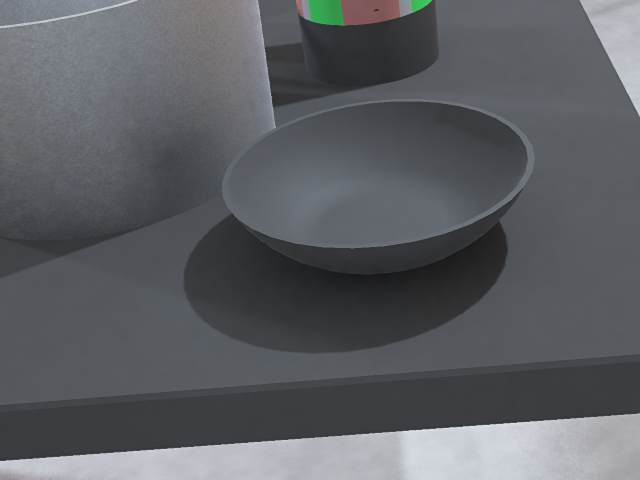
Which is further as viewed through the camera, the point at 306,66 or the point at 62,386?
the point at 306,66

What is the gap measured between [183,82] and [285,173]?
0.221 ft

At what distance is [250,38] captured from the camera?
56.4 centimetres

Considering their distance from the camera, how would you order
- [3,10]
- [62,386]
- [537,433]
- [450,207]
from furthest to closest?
[537,433] > [3,10] > [450,207] > [62,386]

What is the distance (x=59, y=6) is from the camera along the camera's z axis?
2.212 feet

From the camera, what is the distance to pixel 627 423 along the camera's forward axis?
1.331 m

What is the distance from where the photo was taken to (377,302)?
1.519 feet

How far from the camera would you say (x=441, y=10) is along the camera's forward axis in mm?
762

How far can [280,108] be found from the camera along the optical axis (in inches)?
25.68

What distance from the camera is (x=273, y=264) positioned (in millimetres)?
500

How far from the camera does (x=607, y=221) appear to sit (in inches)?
19.48

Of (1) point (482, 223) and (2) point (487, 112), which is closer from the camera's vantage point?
(1) point (482, 223)

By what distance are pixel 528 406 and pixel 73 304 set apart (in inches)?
8.33

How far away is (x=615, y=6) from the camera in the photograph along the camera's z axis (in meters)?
2.544

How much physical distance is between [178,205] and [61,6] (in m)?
0.200

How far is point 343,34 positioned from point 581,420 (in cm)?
84.2

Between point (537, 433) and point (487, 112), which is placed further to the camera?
point (537, 433)

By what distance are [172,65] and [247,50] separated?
0.057 meters

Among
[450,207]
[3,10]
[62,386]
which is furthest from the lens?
[3,10]

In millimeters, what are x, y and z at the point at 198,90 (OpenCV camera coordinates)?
(-61, -75, 533)

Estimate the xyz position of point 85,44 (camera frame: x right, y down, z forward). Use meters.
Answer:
(-0.108, -0.090, 0.493)

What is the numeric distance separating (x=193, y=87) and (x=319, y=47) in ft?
0.510

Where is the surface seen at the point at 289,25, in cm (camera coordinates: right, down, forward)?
(-2.2, -15.6, 77.6)
